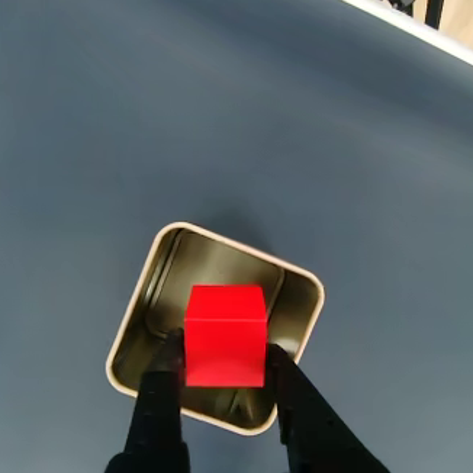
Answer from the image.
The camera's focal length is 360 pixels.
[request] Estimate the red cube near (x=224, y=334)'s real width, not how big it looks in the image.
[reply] 1.3 inches.
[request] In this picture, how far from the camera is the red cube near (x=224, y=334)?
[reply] 5.5 inches.
